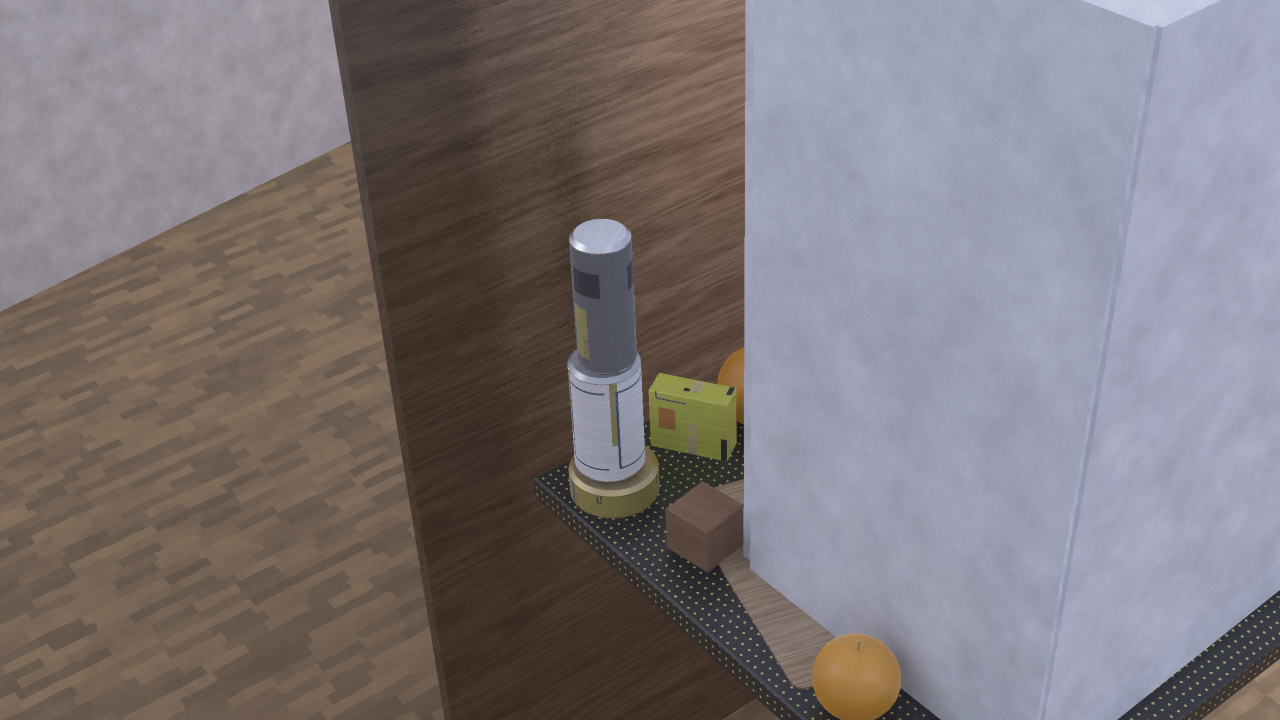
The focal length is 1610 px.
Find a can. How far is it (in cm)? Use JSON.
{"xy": [603, 296], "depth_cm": 136.8}
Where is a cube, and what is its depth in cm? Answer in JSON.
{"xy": [705, 526], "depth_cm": 141.5}
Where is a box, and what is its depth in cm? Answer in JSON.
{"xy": [692, 416], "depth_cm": 154.5}
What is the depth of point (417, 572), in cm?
273.7
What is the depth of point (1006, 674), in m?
1.200
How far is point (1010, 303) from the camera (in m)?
1.035
